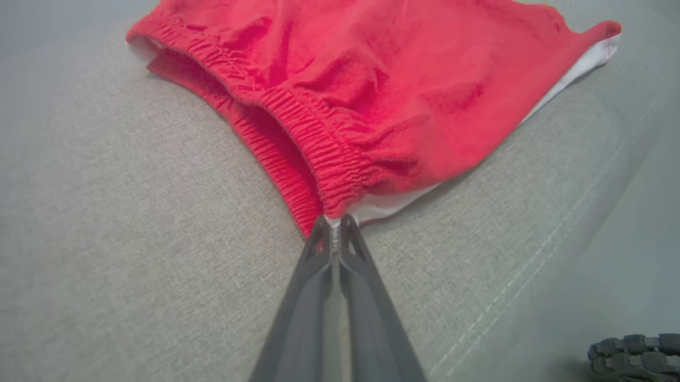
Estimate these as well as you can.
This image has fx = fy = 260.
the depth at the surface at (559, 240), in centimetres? 12.9cm
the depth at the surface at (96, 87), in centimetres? 16.8cm
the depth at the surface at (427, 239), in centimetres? 12.1cm
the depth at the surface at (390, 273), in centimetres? 11.2cm
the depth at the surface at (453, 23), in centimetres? 20.3cm
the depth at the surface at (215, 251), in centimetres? 11.0cm
